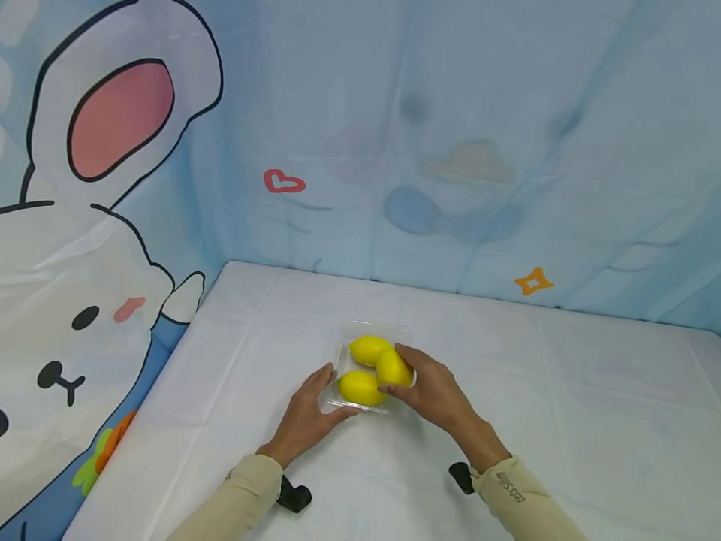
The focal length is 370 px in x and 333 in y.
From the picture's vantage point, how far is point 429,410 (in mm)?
485

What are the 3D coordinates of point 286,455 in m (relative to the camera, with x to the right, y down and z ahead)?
(-0.097, 0.269, 0.474)

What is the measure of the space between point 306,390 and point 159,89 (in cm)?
49.2

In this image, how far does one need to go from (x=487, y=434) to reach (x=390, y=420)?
0.194m

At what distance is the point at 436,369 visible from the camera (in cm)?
51.2

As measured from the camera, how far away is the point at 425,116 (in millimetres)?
491

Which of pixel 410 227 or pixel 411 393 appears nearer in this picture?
pixel 411 393

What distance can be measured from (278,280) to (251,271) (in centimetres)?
7.1

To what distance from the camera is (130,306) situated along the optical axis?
0.516 meters

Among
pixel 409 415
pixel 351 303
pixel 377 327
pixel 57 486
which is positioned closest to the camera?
pixel 57 486

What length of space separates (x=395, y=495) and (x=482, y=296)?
1.489 ft

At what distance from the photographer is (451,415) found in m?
0.473

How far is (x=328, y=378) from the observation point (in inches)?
22.41

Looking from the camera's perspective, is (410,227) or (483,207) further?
(410,227)

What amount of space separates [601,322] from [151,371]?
0.859 m

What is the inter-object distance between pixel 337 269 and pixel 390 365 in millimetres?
302

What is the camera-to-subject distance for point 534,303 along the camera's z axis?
0.799m

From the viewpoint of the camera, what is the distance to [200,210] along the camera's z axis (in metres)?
0.644

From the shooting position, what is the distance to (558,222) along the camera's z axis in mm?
597

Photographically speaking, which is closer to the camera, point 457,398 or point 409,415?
point 457,398

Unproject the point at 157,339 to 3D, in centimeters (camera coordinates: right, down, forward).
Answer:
(-35.2, 13.3, 60.5)

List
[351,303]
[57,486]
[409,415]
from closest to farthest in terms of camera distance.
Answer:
[57,486] → [409,415] → [351,303]

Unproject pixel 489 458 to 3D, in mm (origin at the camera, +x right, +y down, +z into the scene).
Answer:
(141, 232, 426)
